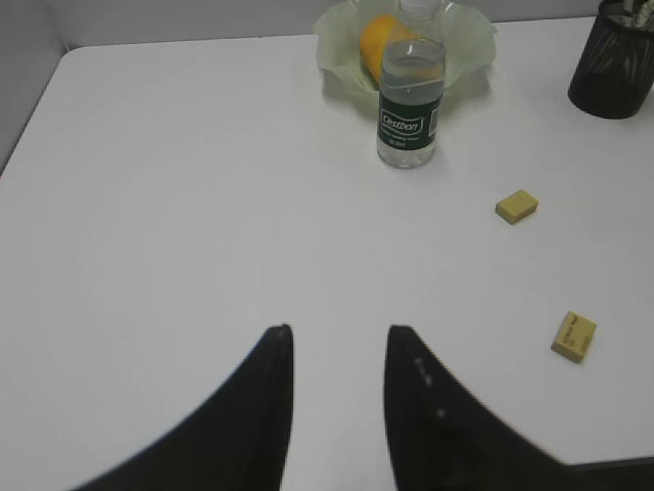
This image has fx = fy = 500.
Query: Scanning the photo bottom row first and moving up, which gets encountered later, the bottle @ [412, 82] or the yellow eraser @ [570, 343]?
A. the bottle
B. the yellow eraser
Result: A
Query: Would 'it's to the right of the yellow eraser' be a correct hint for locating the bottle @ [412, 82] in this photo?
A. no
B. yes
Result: A
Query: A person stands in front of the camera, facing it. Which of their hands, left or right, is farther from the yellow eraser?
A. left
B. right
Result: B
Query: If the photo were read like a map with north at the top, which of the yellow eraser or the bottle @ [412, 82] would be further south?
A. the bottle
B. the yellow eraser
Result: B
